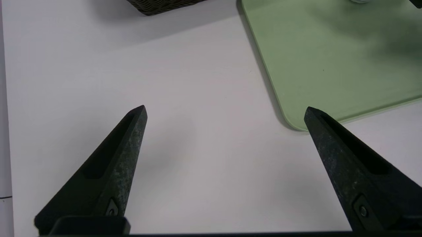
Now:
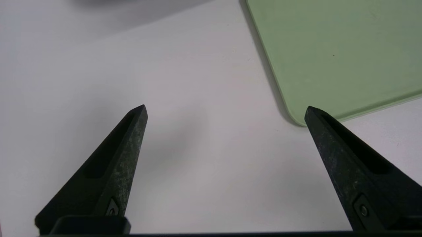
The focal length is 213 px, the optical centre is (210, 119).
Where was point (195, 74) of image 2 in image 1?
[198, 83]
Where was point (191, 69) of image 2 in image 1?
[195, 78]
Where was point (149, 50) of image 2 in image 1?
[156, 61]
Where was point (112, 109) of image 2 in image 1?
[119, 114]
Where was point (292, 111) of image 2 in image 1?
[289, 116]
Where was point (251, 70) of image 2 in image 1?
[250, 79]
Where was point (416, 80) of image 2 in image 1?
[401, 89]
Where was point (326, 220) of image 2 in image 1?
[324, 221]
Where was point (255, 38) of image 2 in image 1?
[254, 51]
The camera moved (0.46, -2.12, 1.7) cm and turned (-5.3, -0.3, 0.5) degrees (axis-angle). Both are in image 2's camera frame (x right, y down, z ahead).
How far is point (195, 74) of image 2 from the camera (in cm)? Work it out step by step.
Same point in image 1: (198, 83)
Lens distortion: small
Corrected for the turn = (198, 83) rotated by (5.3, 0.3, -0.5) degrees = (198, 62)
Parallax in y = 62 − 74 = -12 px
Pixels from centre = 62 − 119 = -57 px
Depth = (focal length × move down − pixels from centre × move ahead) ÷ parallax = (213 × (-2.12) − (-57) × 1.7) ÷ (-12) = (-451.56 − (-96.9)) ÷ (-12) = -354.66 ÷ (-12) = 29.6 cm
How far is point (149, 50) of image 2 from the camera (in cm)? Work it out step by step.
Same point in image 1: (156, 61)
Lens distortion: small
Corrected for the turn = (156, 61) rotated by (5.3, 0.3, -0.5) degrees = (155, 40)
Parallax in y = 40 − 50 = -10 px
Pixels from centre = 40 − 119 = -79 px
Depth = (focal length × move down − pixels from centre × move ahead) ÷ parallax = (213 × (-2.12) − (-79) × 1.7) ÷ (-10) = (-451.56 − (-134.3)) ÷ (-10) = -317.26 ÷ (-10) = 31.7 cm
